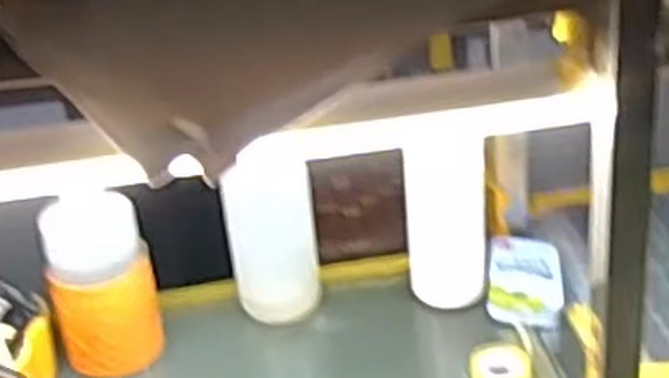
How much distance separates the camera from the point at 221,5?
684 millimetres

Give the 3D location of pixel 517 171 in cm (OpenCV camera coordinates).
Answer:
(16.6, -1.6, 90.8)

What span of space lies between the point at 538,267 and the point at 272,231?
0.24 meters

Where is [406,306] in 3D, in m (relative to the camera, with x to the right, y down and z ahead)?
(0.064, 0.104, 0.889)

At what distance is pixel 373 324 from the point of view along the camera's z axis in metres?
0.89

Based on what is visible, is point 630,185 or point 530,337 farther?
point 530,337

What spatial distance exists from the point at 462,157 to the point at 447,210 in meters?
0.05

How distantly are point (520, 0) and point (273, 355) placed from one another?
0.38 meters

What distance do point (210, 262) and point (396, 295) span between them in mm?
167

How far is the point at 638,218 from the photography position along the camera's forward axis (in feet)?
2.05

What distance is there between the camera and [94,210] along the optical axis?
798 millimetres

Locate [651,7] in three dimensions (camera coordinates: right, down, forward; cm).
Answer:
(18.2, -10.4, 56.9)

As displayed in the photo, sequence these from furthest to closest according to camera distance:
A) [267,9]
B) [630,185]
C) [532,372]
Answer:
1. [532,372]
2. [267,9]
3. [630,185]

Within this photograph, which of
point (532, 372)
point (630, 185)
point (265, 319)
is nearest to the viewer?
point (630, 185)

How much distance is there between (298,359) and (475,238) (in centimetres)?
18.6

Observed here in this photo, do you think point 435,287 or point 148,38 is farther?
point 435,287

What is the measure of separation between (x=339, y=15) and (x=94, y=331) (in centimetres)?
32.0

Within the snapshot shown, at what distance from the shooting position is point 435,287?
2.880 ft

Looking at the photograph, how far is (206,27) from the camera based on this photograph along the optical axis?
2.212ft

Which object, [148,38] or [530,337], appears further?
[530,337]

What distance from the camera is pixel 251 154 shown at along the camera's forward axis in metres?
0.83

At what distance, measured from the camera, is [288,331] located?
0.88 m

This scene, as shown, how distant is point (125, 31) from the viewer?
648 mm
